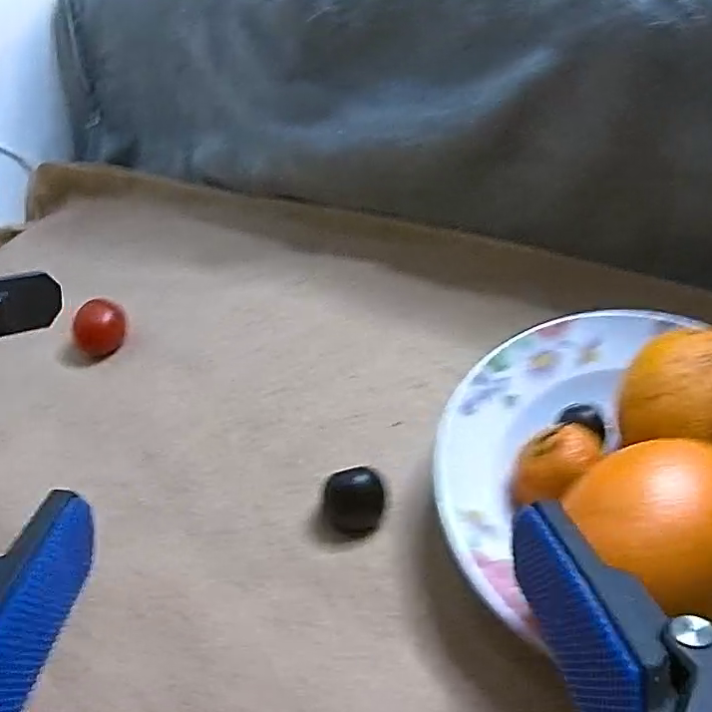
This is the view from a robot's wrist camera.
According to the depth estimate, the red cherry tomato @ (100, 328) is 0.331 meters from the camera.
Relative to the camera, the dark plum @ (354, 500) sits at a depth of 0.225 meters.
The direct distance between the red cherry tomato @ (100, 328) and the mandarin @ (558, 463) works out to 0.246 meters.
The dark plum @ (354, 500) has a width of 0.026 meters.
